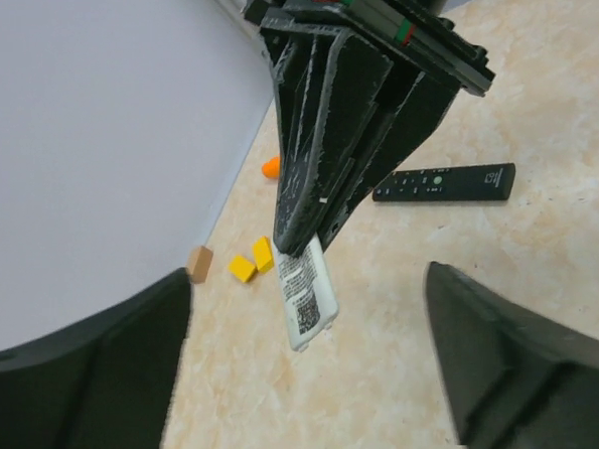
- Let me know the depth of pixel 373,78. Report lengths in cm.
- It's roughly 14.2 cm from the lens.
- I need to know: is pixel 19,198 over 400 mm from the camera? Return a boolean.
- True
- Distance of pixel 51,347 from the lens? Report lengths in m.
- 0.081 m.
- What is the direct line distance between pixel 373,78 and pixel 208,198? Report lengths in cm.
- 63.2 cm or so.
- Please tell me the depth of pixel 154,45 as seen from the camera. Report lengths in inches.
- Estimated at 27.6 in.
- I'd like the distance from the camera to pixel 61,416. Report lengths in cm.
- 7.0 cm.
